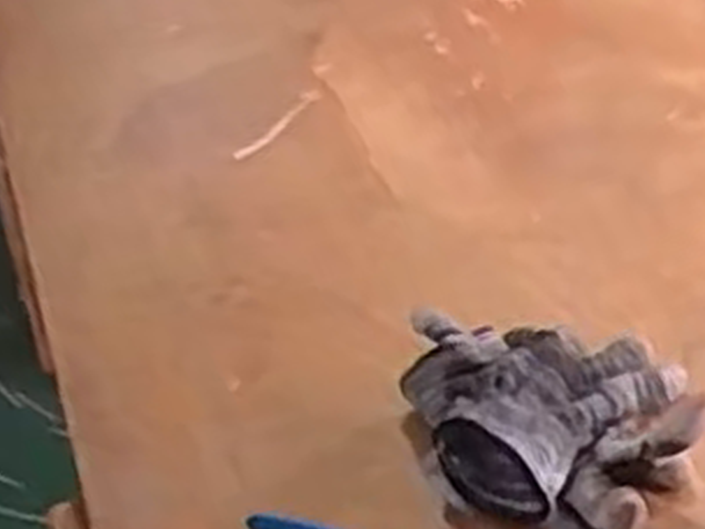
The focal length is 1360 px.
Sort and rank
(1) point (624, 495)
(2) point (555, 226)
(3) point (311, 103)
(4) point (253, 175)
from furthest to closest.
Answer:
(3) point (311, 103) → (4) point (253, 175) → (2) point (555, 226) → (1) point (624, 495)

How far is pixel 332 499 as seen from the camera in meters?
0.646

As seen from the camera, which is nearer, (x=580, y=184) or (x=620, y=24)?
(x=580, y=184)

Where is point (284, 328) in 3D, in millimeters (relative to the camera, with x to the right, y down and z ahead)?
(-38, 36, 770)

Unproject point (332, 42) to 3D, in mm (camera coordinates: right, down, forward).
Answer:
(-16, -185, 1153)

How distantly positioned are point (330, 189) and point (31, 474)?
1.052 metres

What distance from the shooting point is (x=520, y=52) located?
1.156 metres

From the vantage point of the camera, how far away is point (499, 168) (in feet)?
3.154

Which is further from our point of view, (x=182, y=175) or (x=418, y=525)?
(x=182, y=175)

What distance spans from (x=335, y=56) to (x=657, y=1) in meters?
0.325

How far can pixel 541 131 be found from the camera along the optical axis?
1.008 meters

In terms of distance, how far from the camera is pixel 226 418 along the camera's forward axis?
70.5 centimetres

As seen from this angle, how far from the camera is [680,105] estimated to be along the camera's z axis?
3.370 ft

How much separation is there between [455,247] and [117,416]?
272mm

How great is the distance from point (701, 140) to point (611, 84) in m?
0.127

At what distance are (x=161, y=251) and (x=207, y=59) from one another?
1.267 ft

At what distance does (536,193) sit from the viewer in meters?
0.913

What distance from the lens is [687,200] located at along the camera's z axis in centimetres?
89.0

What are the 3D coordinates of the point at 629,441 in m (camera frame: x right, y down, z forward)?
(0.132, 0.084, 0.637)

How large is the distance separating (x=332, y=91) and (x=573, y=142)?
20.3 cm

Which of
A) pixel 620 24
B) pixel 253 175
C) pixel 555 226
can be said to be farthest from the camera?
pixel 620 24

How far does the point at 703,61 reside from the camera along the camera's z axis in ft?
3.613

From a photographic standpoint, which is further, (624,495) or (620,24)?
(620,24)
